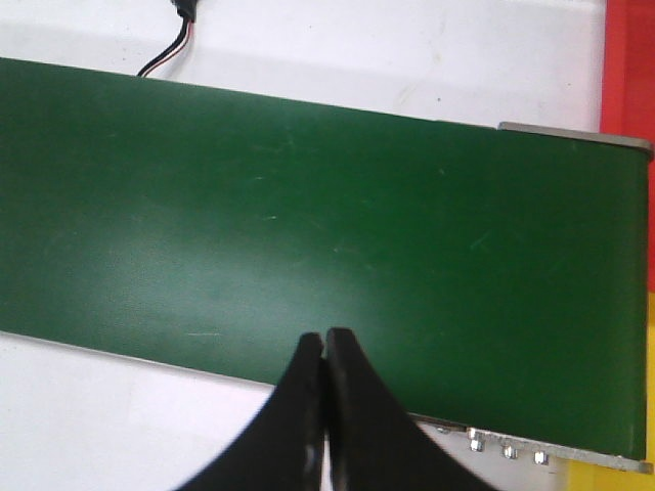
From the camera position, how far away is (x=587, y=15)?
14.53 inches

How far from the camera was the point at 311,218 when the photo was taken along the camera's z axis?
25.6 cm

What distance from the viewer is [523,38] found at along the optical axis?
0.366 meters

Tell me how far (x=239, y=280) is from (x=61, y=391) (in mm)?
146

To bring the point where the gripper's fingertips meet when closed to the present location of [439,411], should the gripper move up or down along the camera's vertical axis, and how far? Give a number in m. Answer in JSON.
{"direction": "down", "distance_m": 0.047}

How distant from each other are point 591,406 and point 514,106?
0.677 ft

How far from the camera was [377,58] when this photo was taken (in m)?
0.366

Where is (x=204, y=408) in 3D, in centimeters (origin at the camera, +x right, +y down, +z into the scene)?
(-7.0, 10.2, 29.7)

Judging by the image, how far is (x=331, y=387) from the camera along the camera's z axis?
91 millimetres

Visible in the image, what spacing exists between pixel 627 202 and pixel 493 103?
0.128m

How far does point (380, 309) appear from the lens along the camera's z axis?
0.240m

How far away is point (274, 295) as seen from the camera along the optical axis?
0.244m

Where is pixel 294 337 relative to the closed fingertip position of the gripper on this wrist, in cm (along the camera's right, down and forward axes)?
(-1.7, 1.7, 12.1)

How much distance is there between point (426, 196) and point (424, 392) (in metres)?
0.095

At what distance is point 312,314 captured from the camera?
0.789ft

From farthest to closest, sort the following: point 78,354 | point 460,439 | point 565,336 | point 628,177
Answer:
point 78,354, point 460,439, point 628,177, point 565,336

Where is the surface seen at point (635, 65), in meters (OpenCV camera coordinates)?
(0.214, -0.116, 0.351)

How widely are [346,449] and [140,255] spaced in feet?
0.675

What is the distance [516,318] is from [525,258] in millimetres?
30

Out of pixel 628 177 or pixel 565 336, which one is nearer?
pixel 565 336

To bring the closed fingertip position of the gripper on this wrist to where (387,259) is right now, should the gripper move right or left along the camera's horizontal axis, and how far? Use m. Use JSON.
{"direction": "right", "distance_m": 0.028}

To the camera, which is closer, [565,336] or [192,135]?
[565,336]

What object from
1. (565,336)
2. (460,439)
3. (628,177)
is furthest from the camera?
(460,439)

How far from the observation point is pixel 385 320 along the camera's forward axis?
0.781ft

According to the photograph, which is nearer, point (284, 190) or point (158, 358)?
point (158, 358)

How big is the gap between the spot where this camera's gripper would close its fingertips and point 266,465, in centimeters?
5.2

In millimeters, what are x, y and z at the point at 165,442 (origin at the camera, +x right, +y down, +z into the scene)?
(-91, 120, 292)
